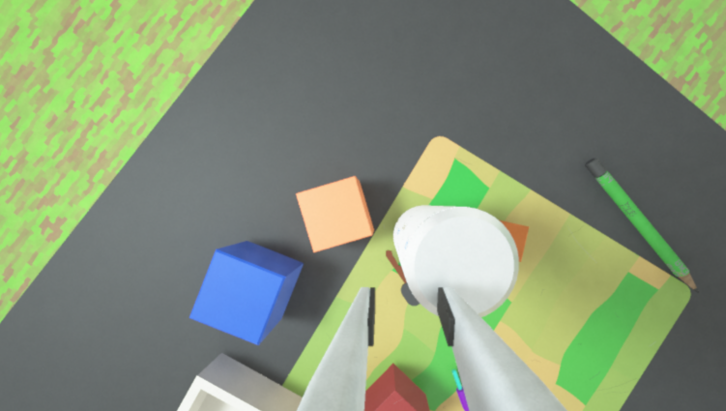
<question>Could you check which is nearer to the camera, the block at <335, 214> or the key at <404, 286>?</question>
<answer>The block.</answer>
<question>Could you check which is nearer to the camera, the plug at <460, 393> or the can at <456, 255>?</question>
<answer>The can.</answer>
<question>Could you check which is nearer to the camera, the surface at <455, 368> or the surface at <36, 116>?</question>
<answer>The surface at <455, 368>.</answer>
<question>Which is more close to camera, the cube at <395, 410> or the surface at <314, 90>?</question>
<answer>The cube at <395, 410>.</answer>
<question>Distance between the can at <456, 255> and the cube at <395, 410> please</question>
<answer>0.165 m.</answer>
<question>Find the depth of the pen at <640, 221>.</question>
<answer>0.248 m.</answer>
